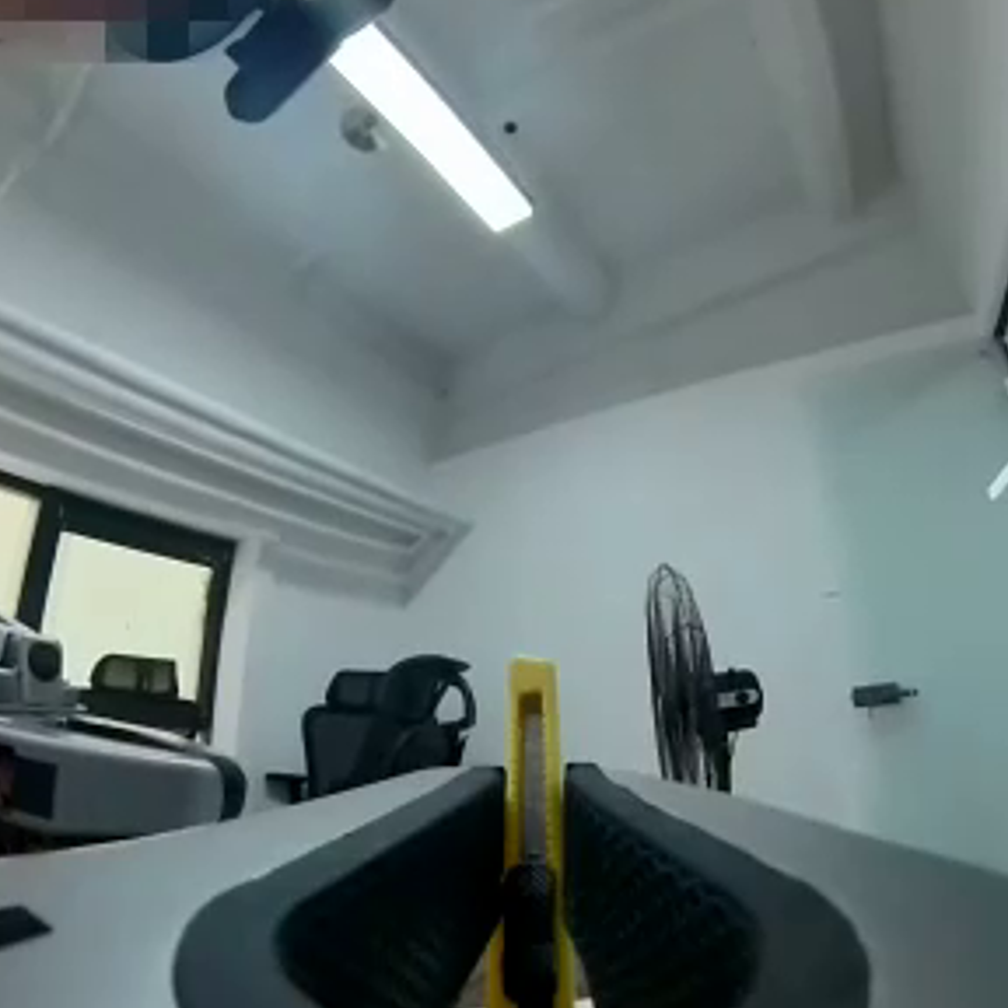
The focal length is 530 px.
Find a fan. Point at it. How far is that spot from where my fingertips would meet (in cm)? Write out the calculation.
Where the fingertips would meet: pixel (507, 756), depth: about 10.7 cm
Fan: pixel (698, 705), depth: about 133.3 cm
Ahead = object depth - fingertip depth = 133.3 - 10.7 = 122.6 cm
Right of the fingertips: about 42.8 cm
Down from the fingertips: about 47.3 cm
Distance = sqrt(ahead^2 + right^2 + down^2) = sqrt(122.6^2 + 42.8^2 + 47.3^2) = 138.2 cm
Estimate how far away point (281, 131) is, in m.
1.97
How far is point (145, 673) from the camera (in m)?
1.74
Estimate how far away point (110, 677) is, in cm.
162.3
